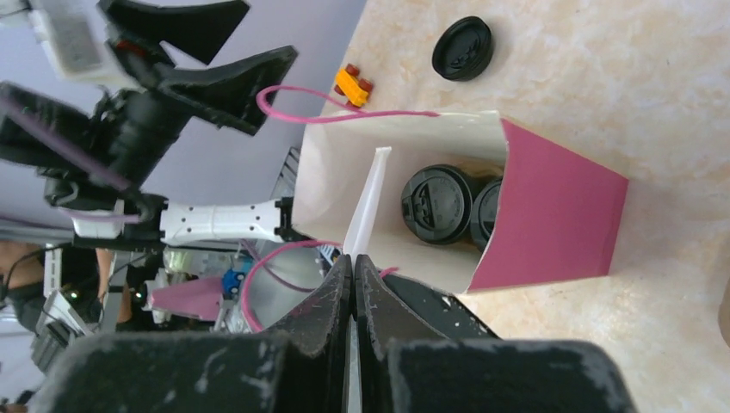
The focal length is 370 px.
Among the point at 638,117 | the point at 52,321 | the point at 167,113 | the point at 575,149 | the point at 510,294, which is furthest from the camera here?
the point at 52,321

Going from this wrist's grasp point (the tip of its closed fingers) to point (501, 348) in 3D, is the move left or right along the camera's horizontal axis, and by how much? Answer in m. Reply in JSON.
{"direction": "right", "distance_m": 0.016}

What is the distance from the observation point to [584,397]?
0.099ft

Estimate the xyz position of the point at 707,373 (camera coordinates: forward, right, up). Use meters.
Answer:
(0.332, 0.308, -0.148)

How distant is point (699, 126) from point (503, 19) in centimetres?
29.0

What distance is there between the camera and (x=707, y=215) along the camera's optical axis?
34.5cm

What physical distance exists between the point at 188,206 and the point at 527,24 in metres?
0.580

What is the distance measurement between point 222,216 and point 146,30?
33.2cm

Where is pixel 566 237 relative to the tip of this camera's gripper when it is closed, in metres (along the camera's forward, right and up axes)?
(0.149, 0.166, -0.003)

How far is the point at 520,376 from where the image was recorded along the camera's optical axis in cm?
3.1

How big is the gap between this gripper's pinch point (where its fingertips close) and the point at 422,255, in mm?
226

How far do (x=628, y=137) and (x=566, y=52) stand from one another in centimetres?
13.8

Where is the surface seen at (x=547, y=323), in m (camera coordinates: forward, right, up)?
(0.438, 0.215, -0.136)

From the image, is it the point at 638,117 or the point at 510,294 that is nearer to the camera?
the point at 638,117

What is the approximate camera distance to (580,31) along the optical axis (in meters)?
0.450

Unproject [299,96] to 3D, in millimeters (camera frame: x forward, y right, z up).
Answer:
(873, -155, 264)

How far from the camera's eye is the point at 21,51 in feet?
1.905

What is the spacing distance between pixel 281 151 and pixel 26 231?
522 millimetres

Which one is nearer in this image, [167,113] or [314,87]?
[167,113]

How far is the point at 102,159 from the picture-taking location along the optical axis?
32.3 centimetres

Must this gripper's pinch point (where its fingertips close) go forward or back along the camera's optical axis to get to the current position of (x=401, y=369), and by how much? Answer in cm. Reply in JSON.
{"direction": "back", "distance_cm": 11.7}

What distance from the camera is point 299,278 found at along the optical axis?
0.828 meters

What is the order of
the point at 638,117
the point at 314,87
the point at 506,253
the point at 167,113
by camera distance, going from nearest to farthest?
the point at 506,253
the point at 167,113
the point at 638,117
the point at 314,87

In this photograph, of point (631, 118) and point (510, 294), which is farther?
point (510, 294)

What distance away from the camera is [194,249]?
3.084 feet

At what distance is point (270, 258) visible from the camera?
91.3 centimetres

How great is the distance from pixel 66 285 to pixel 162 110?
1355mm
